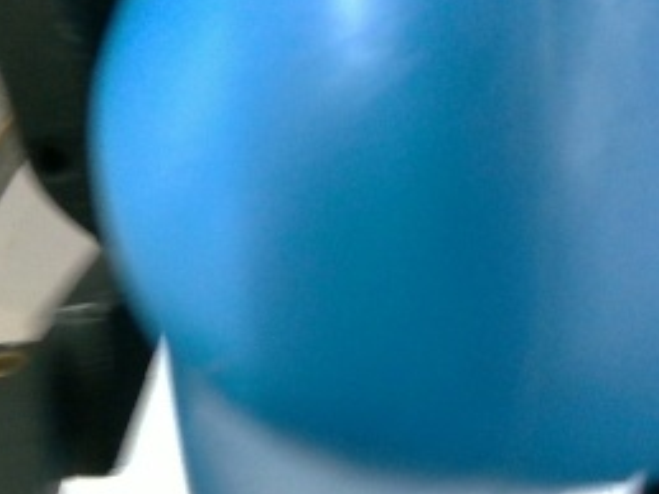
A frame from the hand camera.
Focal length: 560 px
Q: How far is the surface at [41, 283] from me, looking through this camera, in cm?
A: ~114.3 cm
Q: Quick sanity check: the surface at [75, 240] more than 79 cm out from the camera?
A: Yes
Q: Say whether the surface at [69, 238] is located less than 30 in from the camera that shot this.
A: No
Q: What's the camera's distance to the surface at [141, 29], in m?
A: ~0.059 m
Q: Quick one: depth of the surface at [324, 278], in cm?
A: ~5.2 cm
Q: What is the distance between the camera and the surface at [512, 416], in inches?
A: ~2.2 in
